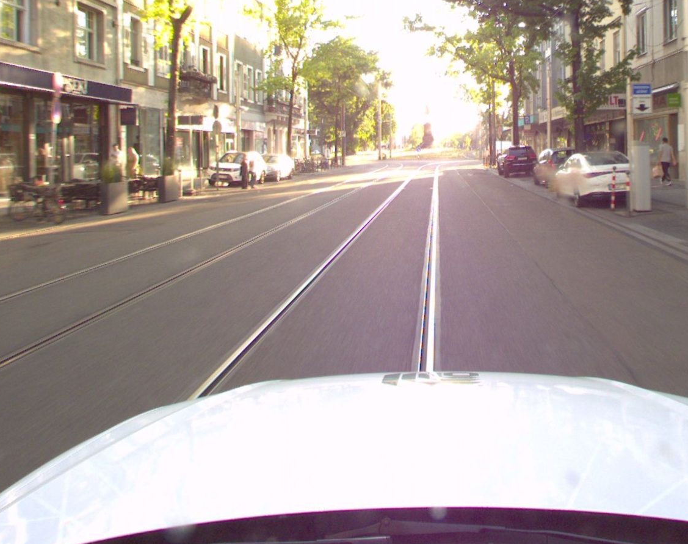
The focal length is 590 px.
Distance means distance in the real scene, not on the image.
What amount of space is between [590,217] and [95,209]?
1353 cm

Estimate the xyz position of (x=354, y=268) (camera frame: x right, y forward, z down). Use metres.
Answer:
(0.18, 7.87, -0.06)

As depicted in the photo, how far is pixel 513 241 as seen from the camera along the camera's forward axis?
31.7 ft

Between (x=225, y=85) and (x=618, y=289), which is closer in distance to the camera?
(x=618, y=289)

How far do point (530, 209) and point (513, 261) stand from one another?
7.39 metres

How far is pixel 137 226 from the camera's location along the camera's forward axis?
13.5m

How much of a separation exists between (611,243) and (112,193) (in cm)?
1303

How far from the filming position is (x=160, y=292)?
23.3 ft

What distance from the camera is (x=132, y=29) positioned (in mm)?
27552

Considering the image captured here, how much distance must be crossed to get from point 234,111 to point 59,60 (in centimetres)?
1801

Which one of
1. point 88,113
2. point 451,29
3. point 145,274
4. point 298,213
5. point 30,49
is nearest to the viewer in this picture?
point 145,274

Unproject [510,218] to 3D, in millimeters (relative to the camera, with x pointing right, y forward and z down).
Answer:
(3690, 12757, -1126)

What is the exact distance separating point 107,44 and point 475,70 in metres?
21.1

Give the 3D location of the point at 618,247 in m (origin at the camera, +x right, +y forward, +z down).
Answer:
(4.29, 8.87, -0.34)

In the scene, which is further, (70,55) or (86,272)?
(70,55)

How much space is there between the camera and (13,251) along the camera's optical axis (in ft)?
34.8

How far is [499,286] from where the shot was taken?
264 inches

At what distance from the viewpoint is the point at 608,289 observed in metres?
6.36

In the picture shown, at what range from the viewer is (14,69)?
1846cm

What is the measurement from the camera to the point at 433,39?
36235 millimetres

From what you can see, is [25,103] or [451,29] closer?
[25,103]

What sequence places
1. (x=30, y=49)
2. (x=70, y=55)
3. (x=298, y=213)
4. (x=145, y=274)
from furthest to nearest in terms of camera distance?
1. (x=70, y=55)
2. (x=30, y=49)
3. (x=298, y=213)
4. (x=145, y=274)

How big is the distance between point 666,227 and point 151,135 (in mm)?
24781
